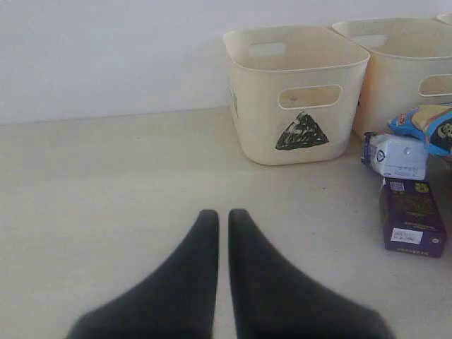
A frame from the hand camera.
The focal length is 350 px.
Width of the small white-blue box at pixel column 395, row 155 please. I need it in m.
0.046 metres
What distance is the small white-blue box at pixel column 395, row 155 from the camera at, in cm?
38.0 centimetres
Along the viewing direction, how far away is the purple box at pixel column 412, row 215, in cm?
34.4 centimetres
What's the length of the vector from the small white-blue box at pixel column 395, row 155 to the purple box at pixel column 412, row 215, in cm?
6.9 centimetres
